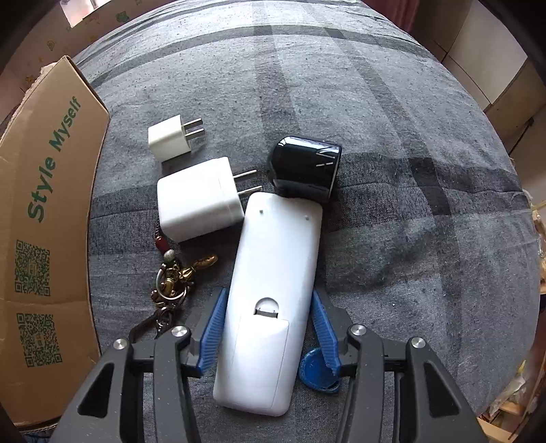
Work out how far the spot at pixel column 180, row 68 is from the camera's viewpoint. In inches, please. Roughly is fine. Roughly 7 in from the viewpoint.
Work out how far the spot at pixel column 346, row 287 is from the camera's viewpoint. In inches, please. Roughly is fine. Roughly 5 in from the viewpoint.
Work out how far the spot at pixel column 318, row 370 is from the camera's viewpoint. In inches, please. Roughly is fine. Roughly 4 in from the viewpoint.
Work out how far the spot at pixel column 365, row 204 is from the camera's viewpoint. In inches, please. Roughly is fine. Roughly 5 in from the viewpoint.
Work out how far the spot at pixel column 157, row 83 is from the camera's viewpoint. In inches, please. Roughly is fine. Roughly 7 in from the viewpoint.
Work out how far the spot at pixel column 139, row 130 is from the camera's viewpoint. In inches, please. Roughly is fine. Roughly 6 in from the viewpoint.
